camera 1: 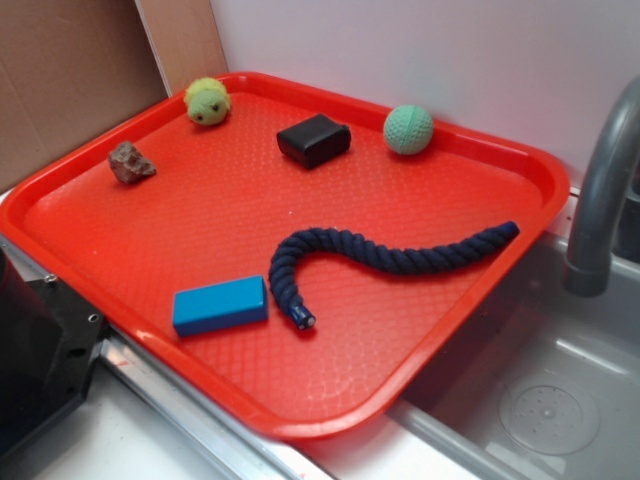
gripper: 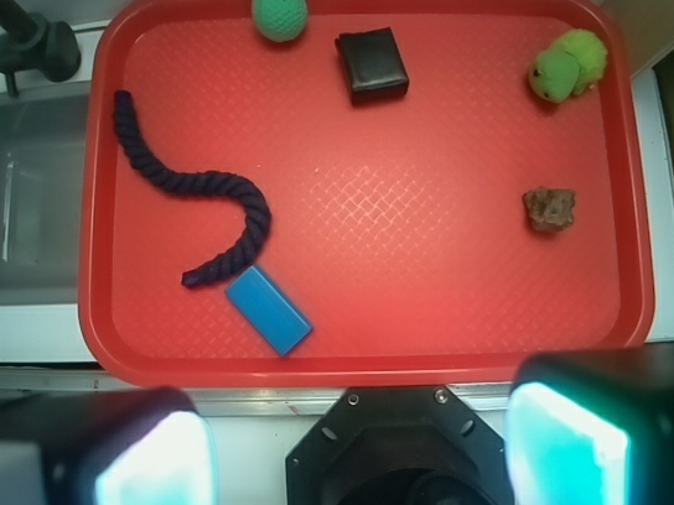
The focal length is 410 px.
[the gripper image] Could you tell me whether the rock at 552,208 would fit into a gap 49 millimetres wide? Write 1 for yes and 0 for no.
1
